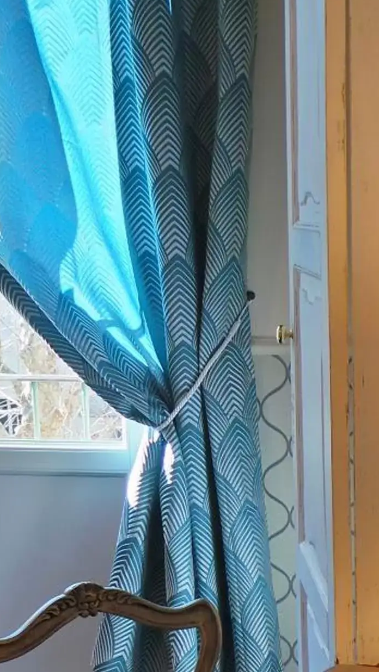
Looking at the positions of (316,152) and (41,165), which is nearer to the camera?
(316,152)

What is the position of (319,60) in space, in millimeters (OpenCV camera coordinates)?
(188, -387, 1594)

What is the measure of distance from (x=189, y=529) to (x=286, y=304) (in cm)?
61

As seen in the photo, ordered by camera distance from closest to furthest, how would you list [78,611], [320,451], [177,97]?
[78,611], [320,451], [177,97]

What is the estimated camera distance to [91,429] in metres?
2.84

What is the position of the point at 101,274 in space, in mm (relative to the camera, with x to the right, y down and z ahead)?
(-208, -140, 2634)

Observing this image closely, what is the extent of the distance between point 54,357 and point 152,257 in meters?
0.43

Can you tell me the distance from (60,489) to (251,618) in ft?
2.08

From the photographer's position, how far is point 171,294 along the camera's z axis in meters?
2.55

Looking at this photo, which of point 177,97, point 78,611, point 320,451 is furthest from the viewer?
point 177,97

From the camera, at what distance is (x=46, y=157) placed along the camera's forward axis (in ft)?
8.64

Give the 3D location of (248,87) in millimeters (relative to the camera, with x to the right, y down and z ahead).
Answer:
(138, -552, 2532)

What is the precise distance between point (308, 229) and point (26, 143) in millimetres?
1102

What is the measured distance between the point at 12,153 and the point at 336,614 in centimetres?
152

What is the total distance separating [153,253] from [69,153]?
30 cm

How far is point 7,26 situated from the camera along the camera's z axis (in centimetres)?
261

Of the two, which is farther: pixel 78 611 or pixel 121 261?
pixel 121 261

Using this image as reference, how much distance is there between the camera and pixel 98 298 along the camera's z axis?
263cm

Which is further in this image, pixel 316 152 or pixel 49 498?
pixel 49 498

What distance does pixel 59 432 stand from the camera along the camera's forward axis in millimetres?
2865

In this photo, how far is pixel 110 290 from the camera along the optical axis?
263 cm

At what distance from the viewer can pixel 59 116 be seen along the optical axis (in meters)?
2.63

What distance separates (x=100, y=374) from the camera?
2609 mm
